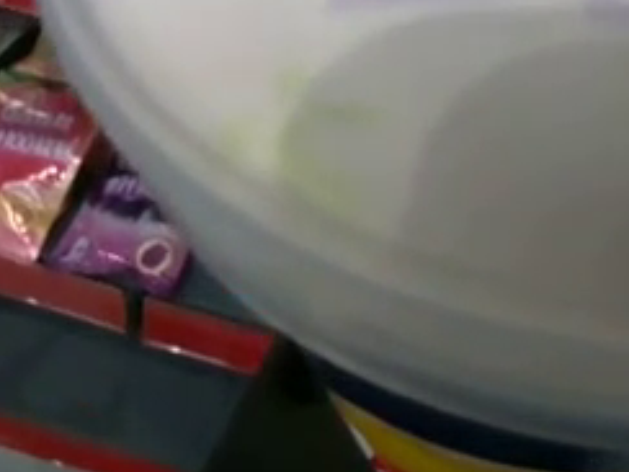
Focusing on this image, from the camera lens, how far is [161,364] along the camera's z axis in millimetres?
1136

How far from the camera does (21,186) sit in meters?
0.805

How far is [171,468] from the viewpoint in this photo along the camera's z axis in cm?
107.7

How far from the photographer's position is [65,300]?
79.2cm

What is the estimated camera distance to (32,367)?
3.787ft

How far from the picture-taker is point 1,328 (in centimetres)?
118.3

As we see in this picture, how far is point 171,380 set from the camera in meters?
1.128

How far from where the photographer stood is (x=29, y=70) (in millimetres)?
854
